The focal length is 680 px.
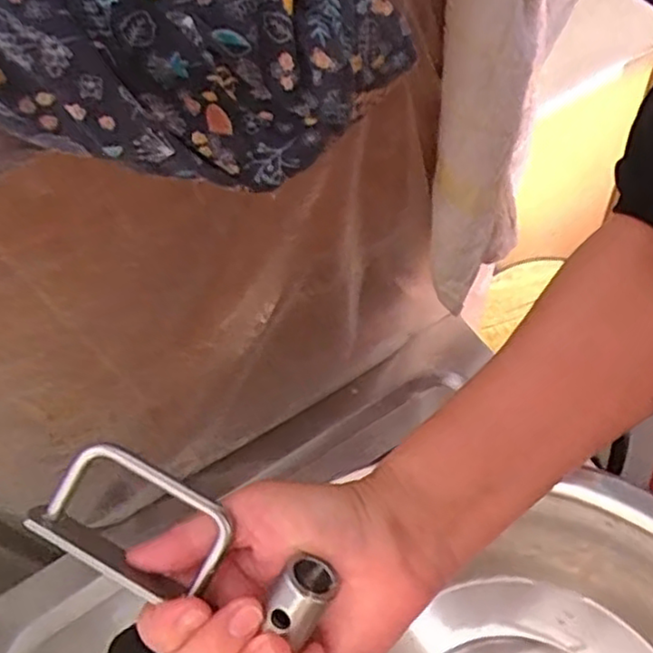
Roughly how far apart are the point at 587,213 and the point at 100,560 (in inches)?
40.46

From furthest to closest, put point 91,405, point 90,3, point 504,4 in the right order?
point 91,405, point 504,4, point 90,3

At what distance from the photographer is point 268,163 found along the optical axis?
0.304m

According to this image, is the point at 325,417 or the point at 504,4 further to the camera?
the point at 325,417

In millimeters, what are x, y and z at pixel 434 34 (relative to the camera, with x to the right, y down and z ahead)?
(57, -151, 356)

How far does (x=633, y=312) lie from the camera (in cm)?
30.3

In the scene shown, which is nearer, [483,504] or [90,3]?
[90,3]

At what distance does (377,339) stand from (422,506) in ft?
0.900

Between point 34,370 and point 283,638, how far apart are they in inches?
7.41

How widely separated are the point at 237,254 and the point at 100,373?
102 millimetres

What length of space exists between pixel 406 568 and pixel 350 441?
0.292 m

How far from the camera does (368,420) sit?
57.8 cm

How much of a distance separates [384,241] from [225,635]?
266 millimetres

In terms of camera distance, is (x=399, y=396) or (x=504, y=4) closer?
(x=504, y=4)

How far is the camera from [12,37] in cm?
24.8

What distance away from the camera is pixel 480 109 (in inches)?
14.84

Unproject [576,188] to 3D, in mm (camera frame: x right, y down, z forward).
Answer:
(410, -224, 1083)

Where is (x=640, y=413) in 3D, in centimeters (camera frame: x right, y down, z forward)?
(15.3, 4.2, 31.5)

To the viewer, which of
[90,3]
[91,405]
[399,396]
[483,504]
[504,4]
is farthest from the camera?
[399,396]

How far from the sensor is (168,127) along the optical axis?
0.273 m

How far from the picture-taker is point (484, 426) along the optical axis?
29.9 cm

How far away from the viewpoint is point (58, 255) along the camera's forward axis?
0.313m

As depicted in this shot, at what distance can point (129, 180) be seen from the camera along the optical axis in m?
0.295
